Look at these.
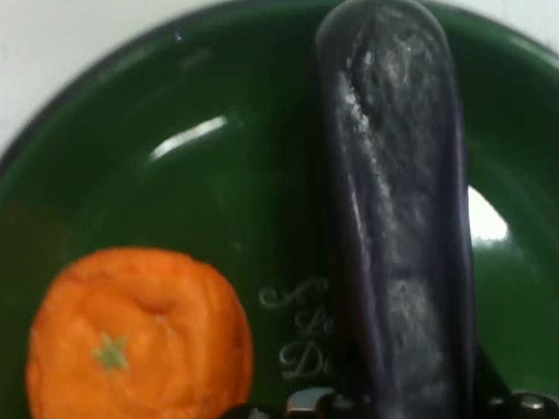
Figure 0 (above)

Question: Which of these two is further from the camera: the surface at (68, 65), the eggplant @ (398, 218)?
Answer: The surface at (68, 65)

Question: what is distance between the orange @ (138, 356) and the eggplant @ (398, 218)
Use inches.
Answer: 2.8 in

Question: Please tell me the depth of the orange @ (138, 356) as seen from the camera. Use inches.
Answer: 7.1 in

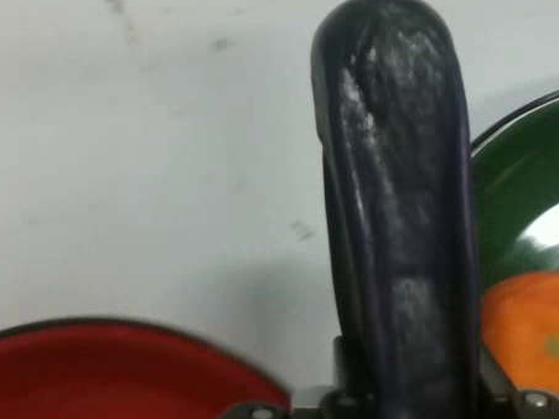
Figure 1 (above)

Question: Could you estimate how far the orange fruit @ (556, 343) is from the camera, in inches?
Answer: 10.1 in

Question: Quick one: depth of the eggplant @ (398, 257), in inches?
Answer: 6.3 in

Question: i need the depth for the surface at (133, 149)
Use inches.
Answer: 13.9 in

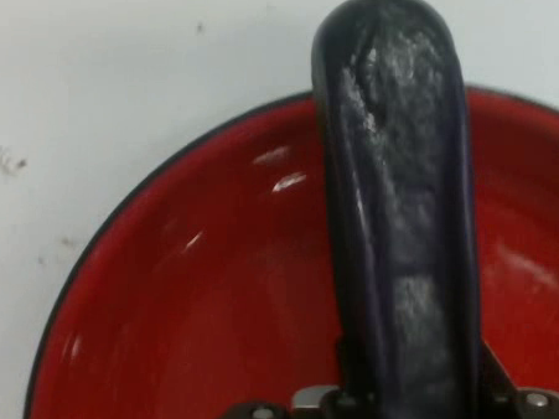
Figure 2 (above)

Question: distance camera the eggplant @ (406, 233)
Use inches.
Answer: 6.4 in

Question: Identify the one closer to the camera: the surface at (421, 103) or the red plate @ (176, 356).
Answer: The surface at (421, 103)

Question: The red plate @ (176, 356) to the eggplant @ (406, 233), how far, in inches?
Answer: 5.6 in

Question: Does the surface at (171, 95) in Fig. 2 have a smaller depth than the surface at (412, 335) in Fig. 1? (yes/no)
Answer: No

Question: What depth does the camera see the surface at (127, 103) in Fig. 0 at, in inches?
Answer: 9.1 in

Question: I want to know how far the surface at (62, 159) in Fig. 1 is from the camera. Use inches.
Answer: 14.0 in

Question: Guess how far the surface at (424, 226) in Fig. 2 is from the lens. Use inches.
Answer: 6.4 in

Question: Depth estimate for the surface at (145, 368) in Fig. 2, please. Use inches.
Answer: 10.9 in

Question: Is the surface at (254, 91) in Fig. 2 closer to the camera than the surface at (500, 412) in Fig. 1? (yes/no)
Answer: No

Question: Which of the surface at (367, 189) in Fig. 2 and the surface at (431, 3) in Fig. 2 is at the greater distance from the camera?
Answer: The surface at (431, 3) in Fig. 2

